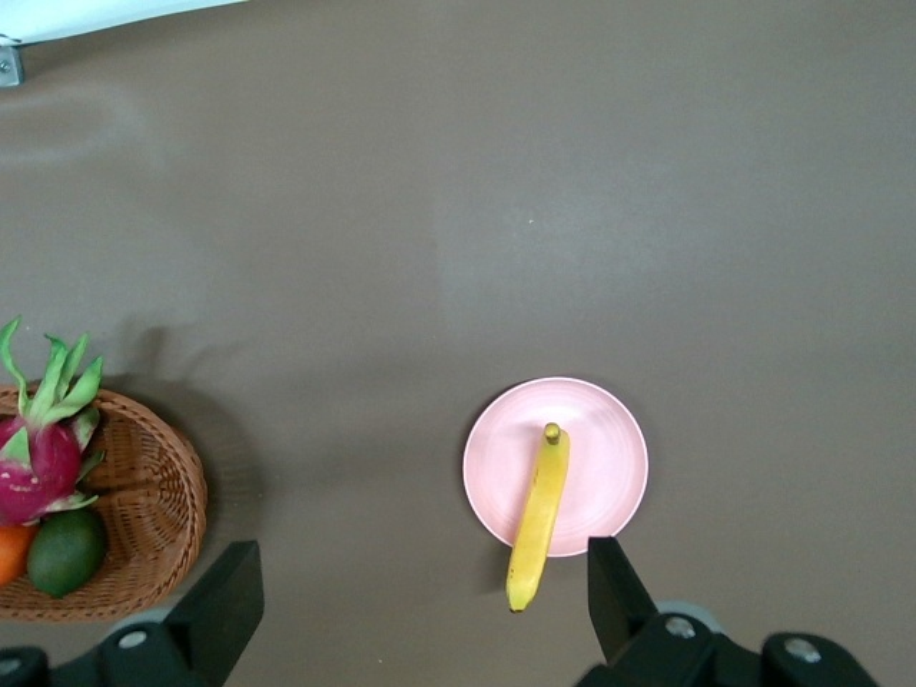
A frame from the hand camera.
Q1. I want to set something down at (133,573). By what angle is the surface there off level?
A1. Roughly 48°

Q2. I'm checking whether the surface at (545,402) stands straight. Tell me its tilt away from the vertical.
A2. Roughly 82°

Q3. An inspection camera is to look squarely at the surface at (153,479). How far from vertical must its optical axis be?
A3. Roughly 1°

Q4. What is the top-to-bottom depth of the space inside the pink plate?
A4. Roughly 1.2 cm

